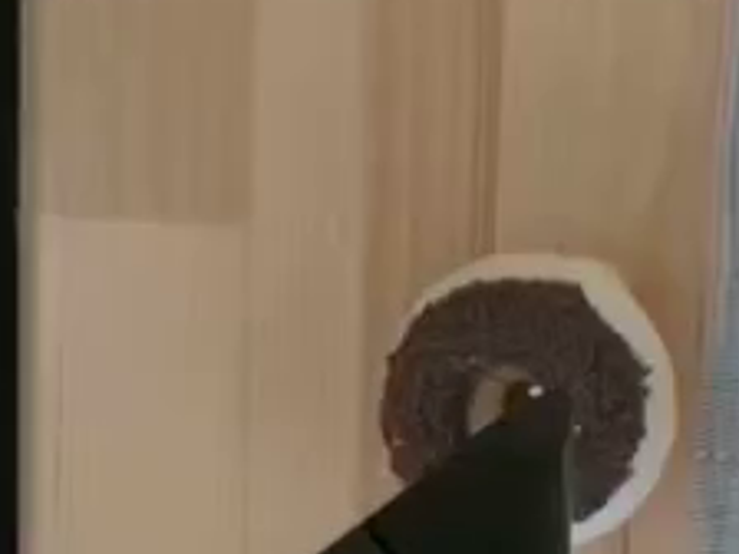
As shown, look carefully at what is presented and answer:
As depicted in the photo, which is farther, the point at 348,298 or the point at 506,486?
the point at 348,298

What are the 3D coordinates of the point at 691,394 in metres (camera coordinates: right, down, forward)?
(0.054, 0.020, 0.173)

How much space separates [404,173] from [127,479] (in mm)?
80

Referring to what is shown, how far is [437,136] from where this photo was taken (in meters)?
0.19

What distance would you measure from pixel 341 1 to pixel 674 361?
0.280 feet

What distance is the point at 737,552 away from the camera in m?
0.17

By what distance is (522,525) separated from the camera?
7.7 cm

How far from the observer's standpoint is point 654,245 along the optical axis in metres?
0.17

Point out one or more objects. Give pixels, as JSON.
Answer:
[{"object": "tiny brown donut", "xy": [519, 380]}]

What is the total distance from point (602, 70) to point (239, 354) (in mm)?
84

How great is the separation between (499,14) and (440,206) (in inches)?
1.35

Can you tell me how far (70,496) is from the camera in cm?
22.1

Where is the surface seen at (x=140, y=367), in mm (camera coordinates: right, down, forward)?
(-40, 17, 213)

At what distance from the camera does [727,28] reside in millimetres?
167

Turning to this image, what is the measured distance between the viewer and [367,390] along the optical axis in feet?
0.64

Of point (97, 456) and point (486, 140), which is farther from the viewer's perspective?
point (97, 456)

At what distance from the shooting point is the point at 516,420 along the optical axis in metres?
0.10
